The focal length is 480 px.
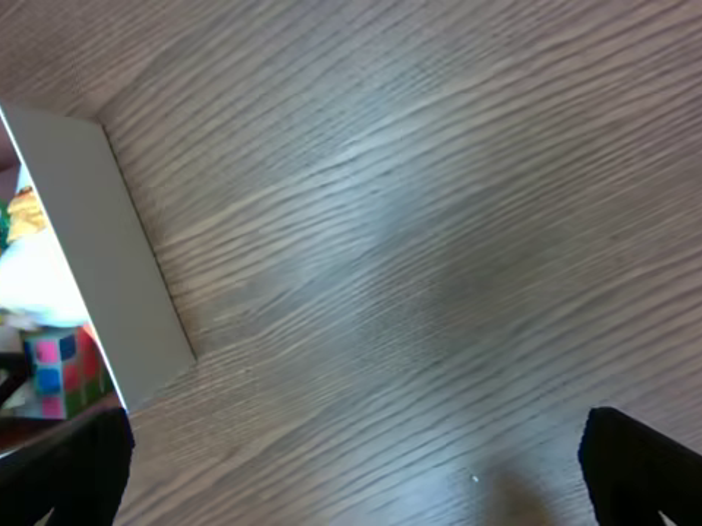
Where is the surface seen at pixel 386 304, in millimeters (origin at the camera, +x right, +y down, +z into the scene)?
(26, 30, 338)

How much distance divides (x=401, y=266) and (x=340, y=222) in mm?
53

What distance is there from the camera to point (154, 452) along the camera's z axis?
37.6cm

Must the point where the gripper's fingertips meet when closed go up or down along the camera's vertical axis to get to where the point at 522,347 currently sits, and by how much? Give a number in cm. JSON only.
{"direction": "down", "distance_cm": 2.4}

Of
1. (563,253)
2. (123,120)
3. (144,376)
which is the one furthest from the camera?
(123,120)

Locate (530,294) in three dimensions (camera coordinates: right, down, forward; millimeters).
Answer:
(123, 22, 325)

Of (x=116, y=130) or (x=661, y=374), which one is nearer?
(x=661, y=374)

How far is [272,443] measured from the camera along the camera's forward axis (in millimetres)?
363

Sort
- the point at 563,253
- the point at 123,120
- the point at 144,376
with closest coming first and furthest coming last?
the point at 144,376 < the point at 563,253 < the point at 123,120

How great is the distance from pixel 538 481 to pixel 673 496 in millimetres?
312

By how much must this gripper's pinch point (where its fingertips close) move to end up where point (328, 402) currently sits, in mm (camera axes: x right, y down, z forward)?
(-16, 69, 258)

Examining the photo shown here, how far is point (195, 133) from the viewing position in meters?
0.340

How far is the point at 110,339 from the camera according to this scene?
27.8 cm

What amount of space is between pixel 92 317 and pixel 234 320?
105mm

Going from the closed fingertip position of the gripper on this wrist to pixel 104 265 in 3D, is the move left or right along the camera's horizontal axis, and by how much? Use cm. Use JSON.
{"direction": "left", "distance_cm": 15.4}

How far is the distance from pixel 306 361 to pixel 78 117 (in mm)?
249

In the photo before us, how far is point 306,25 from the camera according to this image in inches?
12.67

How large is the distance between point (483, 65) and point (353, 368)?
22.8 centimetres

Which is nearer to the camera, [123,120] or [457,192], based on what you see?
[457,192]

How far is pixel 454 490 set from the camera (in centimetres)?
35.0

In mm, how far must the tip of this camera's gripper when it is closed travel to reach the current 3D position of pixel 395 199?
248

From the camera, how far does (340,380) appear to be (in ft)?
1.147

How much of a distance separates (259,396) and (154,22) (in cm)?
28.3

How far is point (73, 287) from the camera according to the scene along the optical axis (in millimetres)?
267

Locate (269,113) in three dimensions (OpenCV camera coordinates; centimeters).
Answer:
(-5.7, -10.5, 33.2)

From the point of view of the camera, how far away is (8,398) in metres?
0.304

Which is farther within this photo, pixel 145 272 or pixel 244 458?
pixel 244 458
